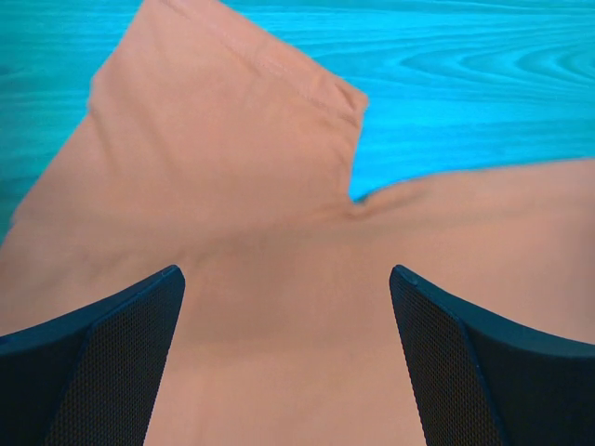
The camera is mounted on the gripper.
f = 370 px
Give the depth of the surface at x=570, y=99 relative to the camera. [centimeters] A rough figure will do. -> 27 cm
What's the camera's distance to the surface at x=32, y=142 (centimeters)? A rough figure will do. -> 22 cm
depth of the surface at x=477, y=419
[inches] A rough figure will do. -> 3 in
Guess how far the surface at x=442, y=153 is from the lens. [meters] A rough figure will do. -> 0.26 m
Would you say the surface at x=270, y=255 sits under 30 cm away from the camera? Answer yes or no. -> yes
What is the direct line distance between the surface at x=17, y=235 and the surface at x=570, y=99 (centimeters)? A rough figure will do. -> 39 cm
